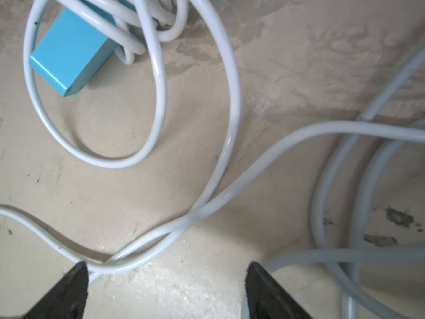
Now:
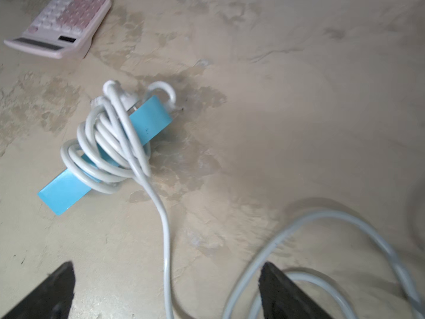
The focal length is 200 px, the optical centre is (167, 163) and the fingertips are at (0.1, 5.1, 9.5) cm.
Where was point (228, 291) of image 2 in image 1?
[319, 164]
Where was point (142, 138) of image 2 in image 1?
out of view
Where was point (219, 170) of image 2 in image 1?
[289, 2]
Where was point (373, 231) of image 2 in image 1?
out of view
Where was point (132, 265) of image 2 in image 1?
[172, 157]
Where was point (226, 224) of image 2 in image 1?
[307, 75]
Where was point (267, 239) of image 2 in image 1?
[383, 80]
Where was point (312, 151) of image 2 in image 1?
out of view
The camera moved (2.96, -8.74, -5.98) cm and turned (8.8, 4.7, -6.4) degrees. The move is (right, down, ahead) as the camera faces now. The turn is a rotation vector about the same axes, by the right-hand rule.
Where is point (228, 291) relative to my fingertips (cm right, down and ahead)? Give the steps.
Same point in image 1: (319, 164)
Lens distortion: small, but non-square pixels can throw off triangulation
Estimated depth ≈ 20.3 cm
Right of the camera ≈ 6.2 cm
Down from the camera ≈ 12.1 cm
Offset = (right, down, depth) - fingertips = (6.2, 12.1, 20.3) - (0.1, 5.1, 9.5) = (6.1, 7.0, 10.8) cm
Between the fingers? no
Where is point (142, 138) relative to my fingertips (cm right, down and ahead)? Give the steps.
Same point in image 1: out of view, so can't triangulate
Estimated depth ≈ 20.7 cm
Right of the camera ≈ -2.6 cm
Down from the camera ≈ -2.4 cm
Offset = (right, down, depth) - fingertips = (-2.6, -2.4, 20.7) - (0.1, 5.1, 9.5) = (-2.7, -7.5, 11.2) cm
Between the fingers? no
